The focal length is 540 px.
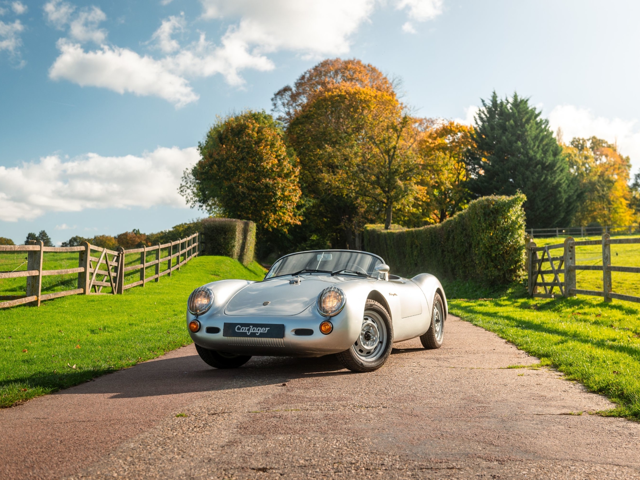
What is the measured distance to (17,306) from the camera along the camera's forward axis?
39.4ft

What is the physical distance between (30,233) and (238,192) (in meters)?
14.3

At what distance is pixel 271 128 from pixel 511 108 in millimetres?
23626

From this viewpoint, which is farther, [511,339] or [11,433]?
[511,339]

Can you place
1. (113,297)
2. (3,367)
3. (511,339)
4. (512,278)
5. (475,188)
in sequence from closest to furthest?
(3,367)
(511,339)
(113,297)
(512,278)
(475,188)

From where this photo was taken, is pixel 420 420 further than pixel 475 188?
No

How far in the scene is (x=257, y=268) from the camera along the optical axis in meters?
34.6

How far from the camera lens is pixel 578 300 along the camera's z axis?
1263 cm

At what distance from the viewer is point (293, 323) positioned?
5.38 metres

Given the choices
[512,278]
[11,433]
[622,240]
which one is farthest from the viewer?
[512,278]

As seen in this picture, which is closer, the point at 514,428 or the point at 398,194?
the point at 514,428

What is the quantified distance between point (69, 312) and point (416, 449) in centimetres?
1062

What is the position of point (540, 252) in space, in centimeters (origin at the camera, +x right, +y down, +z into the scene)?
(639, 36, 1563)

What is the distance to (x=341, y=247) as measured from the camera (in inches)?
1956

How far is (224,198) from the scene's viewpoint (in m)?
36.0

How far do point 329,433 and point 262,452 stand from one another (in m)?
0.54

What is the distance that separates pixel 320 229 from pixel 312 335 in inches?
1714

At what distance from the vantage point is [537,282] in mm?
16260

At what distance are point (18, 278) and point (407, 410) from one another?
17221 mm

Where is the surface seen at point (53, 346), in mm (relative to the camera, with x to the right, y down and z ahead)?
(-3916, 1563, 7893)

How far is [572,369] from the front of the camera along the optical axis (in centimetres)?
577

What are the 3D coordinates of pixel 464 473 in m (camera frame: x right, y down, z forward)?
(0.76, 1.23, 2.84)

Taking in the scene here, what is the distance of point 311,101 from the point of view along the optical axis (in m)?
42.0
